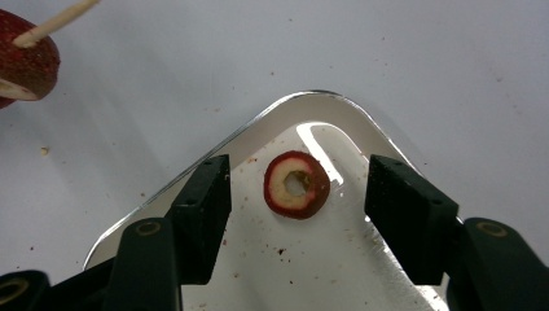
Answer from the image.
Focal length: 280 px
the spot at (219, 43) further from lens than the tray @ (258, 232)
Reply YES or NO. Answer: YES
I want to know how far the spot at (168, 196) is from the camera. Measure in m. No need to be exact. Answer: 0.12
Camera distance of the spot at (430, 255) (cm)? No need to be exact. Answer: 7
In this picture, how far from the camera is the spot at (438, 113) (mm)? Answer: 134
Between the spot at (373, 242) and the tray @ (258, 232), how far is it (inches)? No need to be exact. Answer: 2
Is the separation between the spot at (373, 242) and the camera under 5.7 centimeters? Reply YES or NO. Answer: NO
